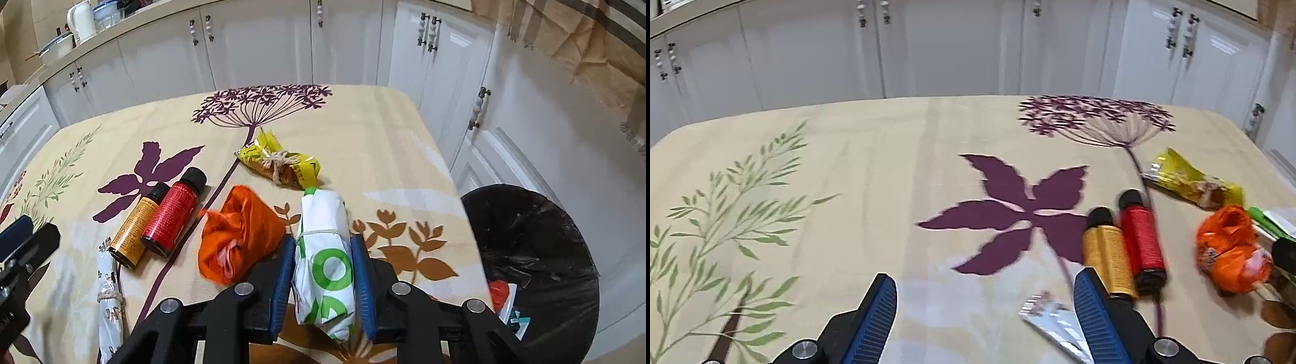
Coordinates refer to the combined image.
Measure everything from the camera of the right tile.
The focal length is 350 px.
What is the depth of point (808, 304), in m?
0.17
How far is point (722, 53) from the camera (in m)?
0.81
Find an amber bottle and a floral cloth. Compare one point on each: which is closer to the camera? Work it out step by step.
Amber bottle: pixel (1107, 254), depth ~ 17.2 cm
Floral cloth: pixel (752, 220), depth ~ 21.6 cm
Comparison: 17.2 < 21.6
Closer: amber bottle
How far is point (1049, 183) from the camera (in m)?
0.25
